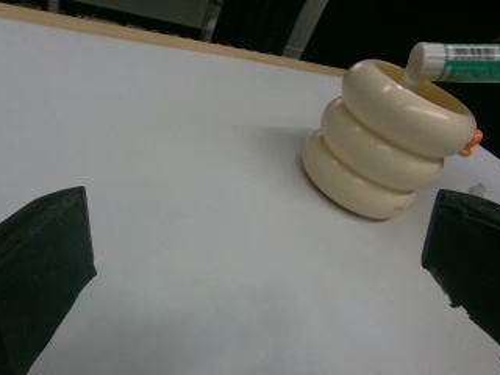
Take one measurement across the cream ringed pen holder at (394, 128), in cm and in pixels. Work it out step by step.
Physical span: about 9.7 cm
Edge pixels: (325, 108), (438, 174)
Span in the image = sqrt((438 - 325)^2 + (174 - 108)^2) = 131 px
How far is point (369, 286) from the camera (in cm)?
21.9
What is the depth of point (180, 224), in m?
0.202
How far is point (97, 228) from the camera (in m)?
0.178
